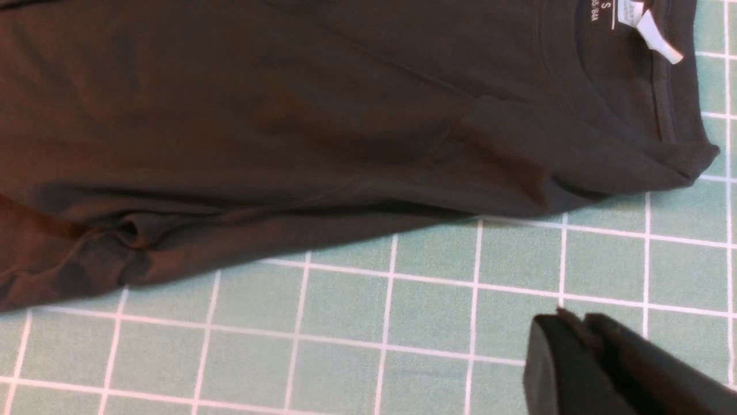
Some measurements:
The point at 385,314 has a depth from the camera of 29.2 centimeters.
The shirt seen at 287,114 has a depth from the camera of 30.9 centimeters.
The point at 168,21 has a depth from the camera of 31.8 centimeters.
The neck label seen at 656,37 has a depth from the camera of 31.8 centimeters.
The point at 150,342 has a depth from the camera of 28.6 centimeters.
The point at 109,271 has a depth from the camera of 28.6 centimeters.
